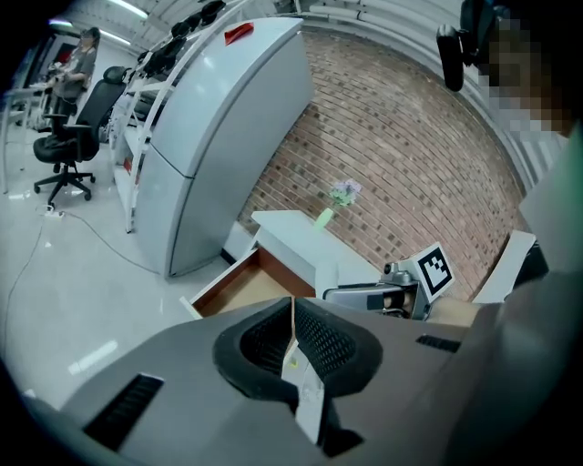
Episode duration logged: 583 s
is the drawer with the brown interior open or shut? The drawer is open.
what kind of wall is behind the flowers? It's a brick-patterned wall.
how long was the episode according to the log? The episode was logged at 583 s.
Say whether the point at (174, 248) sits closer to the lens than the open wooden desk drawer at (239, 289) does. No.
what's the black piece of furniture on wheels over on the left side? It's a black office chair.
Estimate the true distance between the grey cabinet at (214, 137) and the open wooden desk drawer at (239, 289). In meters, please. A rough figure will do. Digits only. 0.62
